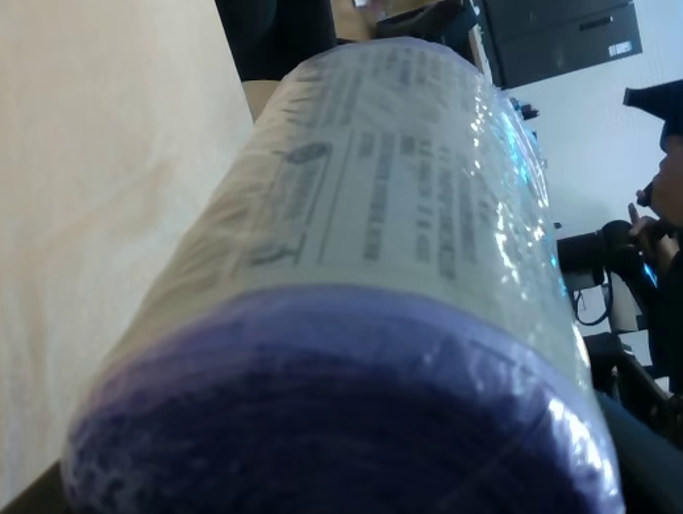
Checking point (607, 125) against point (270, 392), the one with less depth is point (270, 392).
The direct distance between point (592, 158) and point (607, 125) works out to 0.15 metres.
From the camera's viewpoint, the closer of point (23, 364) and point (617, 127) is point (23, 364).
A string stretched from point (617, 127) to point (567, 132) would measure 0.20 metres.
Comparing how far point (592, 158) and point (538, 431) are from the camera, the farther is point (592, 158).
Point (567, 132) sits 3.55 metres from the camera.
